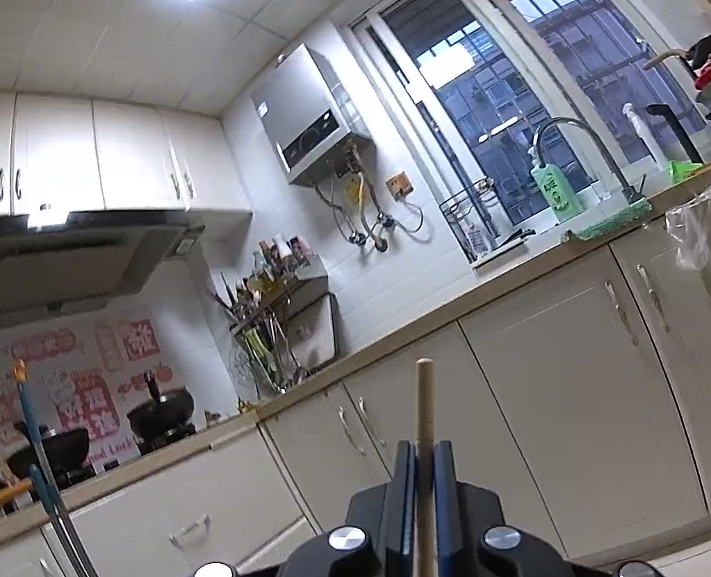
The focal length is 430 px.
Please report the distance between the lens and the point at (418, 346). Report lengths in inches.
Somewhere near 41.2 in.
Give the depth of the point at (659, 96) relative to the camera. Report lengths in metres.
Depth: 1.167 m.
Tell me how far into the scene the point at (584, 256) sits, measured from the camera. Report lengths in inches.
That's 30.2 in.
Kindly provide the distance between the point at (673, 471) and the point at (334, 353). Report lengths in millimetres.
The distance is about 1258 mm.
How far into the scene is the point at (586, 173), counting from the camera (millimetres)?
Maybe 1288 mm.
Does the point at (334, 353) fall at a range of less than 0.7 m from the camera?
No.
